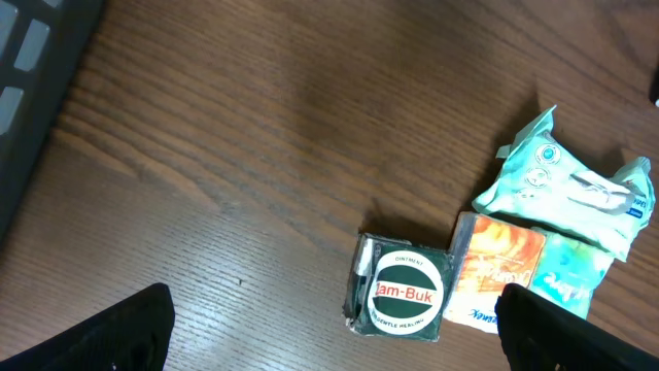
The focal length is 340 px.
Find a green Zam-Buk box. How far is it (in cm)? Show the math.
Position in the image: (402, 281)
Edge pixels: (349, 281), (446, 299)
Size in the image = √((446 - 349)² + (299 - 281)²) = 99 px
Real size ≈ 6.5 cm
Distance from the camera = focal length · real size / size in the image = 340 · 6.5 / 99 = 22.3 cm
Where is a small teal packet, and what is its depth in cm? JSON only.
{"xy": [548, 190], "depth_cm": 21.2}
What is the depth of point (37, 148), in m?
0.216
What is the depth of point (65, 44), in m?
0.204
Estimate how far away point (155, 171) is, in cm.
22.7
